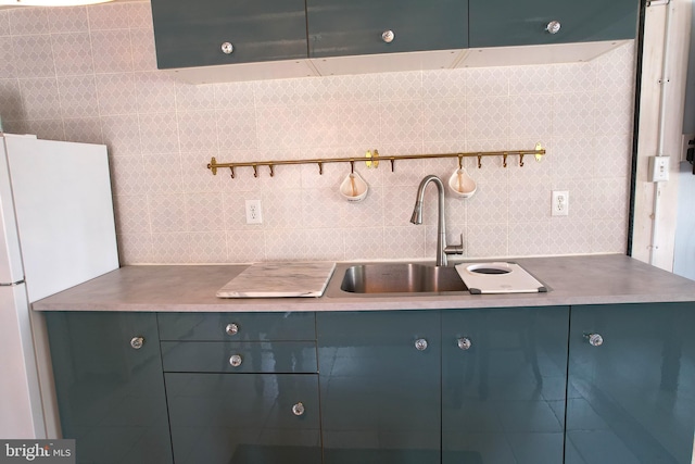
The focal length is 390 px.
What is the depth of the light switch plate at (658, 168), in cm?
168.4
